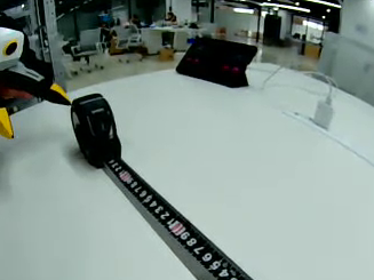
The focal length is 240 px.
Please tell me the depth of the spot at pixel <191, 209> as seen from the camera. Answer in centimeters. ~22.6 cm
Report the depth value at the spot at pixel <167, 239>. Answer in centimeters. ~19.5 cm
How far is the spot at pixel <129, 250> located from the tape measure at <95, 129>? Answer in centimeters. ~15.6 cm
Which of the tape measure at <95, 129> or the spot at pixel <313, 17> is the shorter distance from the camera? The tape measure at <95, 129>
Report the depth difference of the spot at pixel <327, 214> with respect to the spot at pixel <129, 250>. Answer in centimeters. ~4.2 cm
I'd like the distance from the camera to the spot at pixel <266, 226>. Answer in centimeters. ~21.0 cm
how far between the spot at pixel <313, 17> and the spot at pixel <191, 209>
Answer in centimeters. ~624.6 cm
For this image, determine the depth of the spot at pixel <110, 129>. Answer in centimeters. ~28.9 cm
